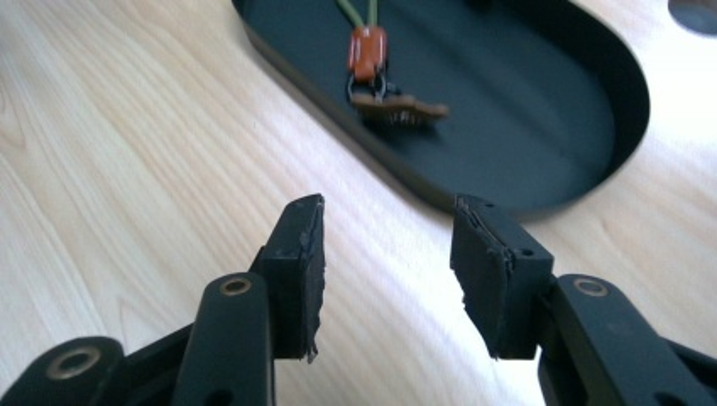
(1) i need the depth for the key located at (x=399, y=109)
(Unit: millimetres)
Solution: About 221 mm.
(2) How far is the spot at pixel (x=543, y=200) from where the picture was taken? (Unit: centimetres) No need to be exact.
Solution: About 21 cm.
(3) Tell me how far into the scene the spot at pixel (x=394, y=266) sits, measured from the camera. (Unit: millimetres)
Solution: About 206 mm.
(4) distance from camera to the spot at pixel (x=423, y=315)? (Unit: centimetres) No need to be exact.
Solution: About 20 cm.
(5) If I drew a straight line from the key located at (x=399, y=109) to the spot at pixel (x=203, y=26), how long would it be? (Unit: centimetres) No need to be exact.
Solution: About 17 cm.
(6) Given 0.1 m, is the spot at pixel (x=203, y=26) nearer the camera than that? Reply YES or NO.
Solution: NO.
